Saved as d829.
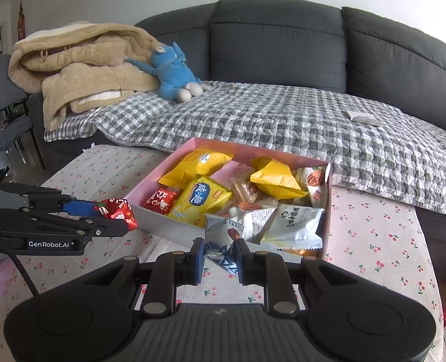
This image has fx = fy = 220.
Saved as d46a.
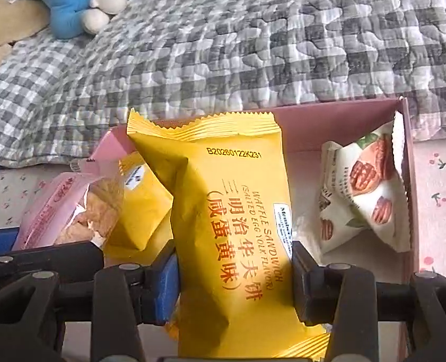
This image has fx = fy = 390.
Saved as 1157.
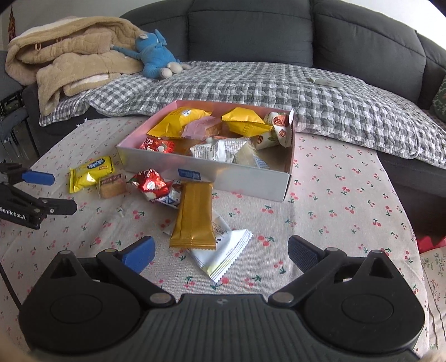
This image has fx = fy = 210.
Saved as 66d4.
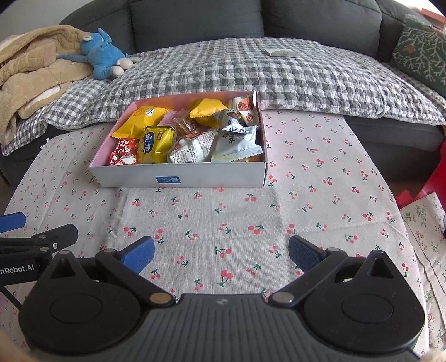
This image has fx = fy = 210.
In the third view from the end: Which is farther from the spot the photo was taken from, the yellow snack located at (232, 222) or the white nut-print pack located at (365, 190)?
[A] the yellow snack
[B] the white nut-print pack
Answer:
B
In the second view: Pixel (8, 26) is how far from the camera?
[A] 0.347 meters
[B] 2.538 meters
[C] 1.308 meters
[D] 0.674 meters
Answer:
D
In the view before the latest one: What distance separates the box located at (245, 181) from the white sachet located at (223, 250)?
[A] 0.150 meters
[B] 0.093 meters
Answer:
B
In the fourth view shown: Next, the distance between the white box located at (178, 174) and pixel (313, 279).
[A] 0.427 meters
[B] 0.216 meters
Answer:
B
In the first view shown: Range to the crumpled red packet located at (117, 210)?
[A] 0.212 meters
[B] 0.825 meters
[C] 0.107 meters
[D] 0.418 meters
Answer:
A
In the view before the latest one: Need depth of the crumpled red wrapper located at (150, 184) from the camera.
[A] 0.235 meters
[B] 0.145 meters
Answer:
A
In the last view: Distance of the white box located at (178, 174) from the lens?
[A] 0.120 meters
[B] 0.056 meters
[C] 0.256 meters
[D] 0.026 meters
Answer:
C
